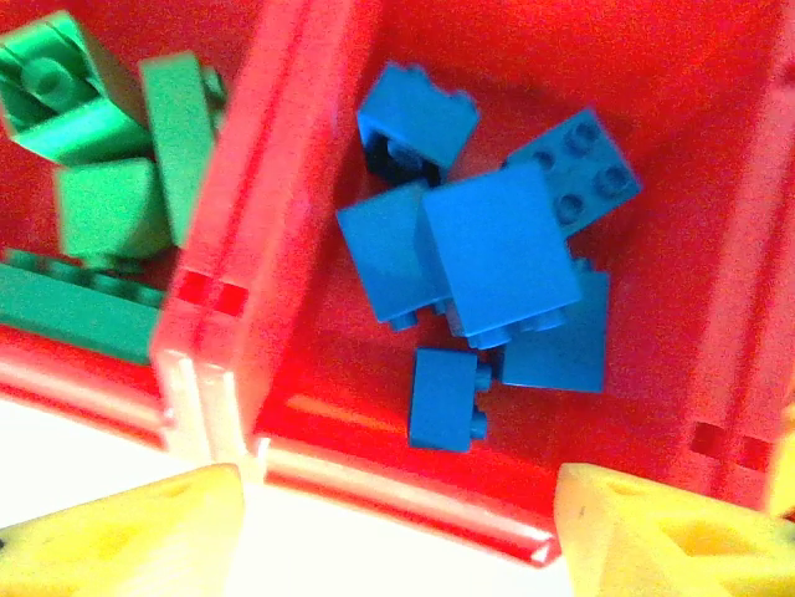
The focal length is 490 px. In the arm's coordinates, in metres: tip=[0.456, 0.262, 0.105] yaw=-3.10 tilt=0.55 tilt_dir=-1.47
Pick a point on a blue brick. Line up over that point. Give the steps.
Blue brick: pixel (445, 419)
Where the gripper would land: (406, 437)
Gap right in the image ≈ 0.012 m
Gap up in the image ≈ 0.005 m
Image right, in the arm's axes = (cos(yaw), sin(yaw)) = (cos(-3.10), sin(-3.10)) = (-0.999, -0.042)
Image up, in the arm's axes = (-sin(yaw), cos(yaw)) = (0.042, -0.999)
Move = gap right × image right + gap up × image up = 0.012 × (-0.999, -0.042) + 0.005 × (0.042, -0.999) = (-0.012, -0.005) m
Goal = tip + move = (0.456, 0.262) + (-0.012, -0.005) = (0.444, 0.257) m
Distance to move = √((-0.012)² + (-0.005)²) = 0.013 m
Lined up already (within 0.02 m)? 0.013 < 0.02, so yes
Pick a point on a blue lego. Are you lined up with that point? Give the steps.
Blue lego: pixel (415, 127)
Where the gripper would land: (406, 437)
Gap right in the image ≈ 0.003 m
Gap up in the image ≈ 0.093 m
Image right, in the arm's axes = (cos(yaw), sin(yaw)) = (cos(-3.10), sin(-3.10)) = (-0.999, -0.042)
Image up, in the arm's axes = (-sin(yaw), cos(yaw)) = (0.042, -0.999)
Move = gap right × image right + gap up × image up = 0.003 × (-0.999, -0.042) + 0.093 × (0.042, -0.999) = (0.001, -0.093) m
Goal = tip + move = (0.456, 0.262) + (0.001, -0.093) = (0.457, 0.169) m
Distance to move = √(0.001² + (-0.093)²) = 0.093 m
Lined up (within 0.02 m)? 0.093 ≥ 0.02, so no
